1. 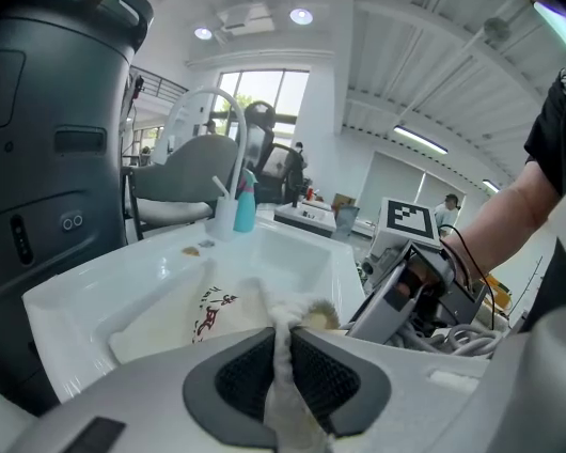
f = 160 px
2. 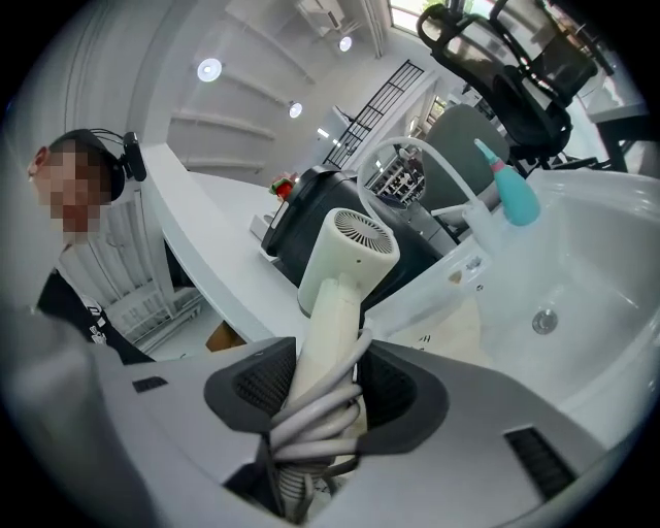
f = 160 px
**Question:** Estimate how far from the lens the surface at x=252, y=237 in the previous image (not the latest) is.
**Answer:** It's roughly 1.8 ft from the lens.

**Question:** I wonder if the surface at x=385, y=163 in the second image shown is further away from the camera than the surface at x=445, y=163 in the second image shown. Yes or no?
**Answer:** Yes.

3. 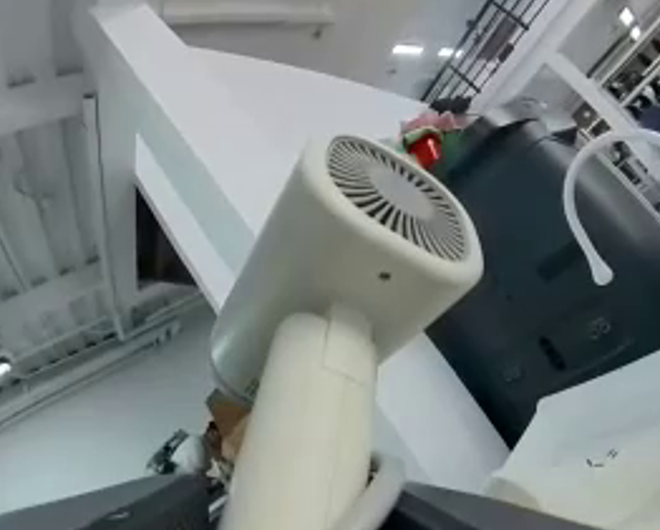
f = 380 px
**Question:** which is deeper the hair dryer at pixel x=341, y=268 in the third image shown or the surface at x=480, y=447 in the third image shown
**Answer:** The surface at x=480, y=447 in the third image shown lies farther out.

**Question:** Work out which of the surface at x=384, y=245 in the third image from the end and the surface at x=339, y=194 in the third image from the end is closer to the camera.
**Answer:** The surface at x=384, y=245 in the third image from the end, it seems.

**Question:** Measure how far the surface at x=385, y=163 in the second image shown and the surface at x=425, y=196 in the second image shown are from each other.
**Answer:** That's roughly 18.5 ft.

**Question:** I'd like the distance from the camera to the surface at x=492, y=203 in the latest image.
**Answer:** About 2.6 ft.

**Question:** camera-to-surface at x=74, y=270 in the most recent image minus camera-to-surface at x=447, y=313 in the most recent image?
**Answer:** It's 6.0 ft farther away.

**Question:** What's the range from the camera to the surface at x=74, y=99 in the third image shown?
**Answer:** 5.0 ft.

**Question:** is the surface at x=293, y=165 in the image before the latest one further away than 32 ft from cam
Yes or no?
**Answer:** No.

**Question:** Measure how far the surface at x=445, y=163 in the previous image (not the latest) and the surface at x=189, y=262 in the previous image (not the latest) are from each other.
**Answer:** I'd say 3.1 ft.

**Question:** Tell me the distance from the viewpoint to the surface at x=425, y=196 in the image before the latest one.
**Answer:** I'd say 1.8 ft.

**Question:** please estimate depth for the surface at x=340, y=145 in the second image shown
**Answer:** Maybe 16.6 ft.

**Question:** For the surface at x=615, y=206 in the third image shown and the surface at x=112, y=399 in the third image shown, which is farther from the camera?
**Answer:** Probably the surface at x=112, y=399 in the third image shown.

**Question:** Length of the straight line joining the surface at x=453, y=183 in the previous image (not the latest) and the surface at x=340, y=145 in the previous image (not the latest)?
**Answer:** Looks like 20.5 ft.

